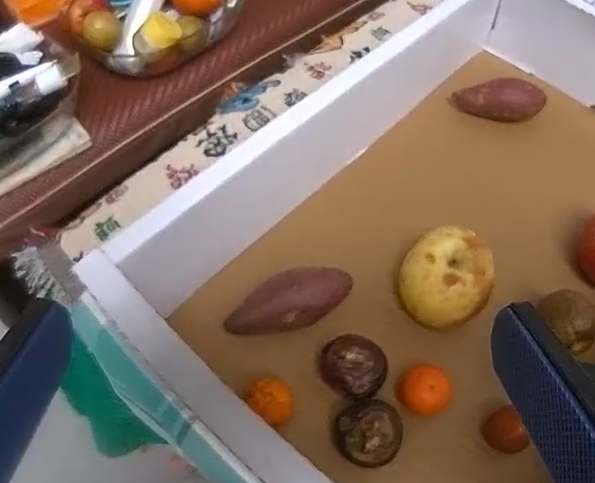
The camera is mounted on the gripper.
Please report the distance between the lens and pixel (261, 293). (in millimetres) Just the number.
345
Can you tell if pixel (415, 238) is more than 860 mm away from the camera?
No.
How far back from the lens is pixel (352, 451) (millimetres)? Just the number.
302
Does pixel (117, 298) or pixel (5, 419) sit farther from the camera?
pixel (117, 298)
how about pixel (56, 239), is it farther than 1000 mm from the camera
No.
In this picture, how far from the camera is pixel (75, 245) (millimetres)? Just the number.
406
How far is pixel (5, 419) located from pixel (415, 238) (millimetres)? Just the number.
354
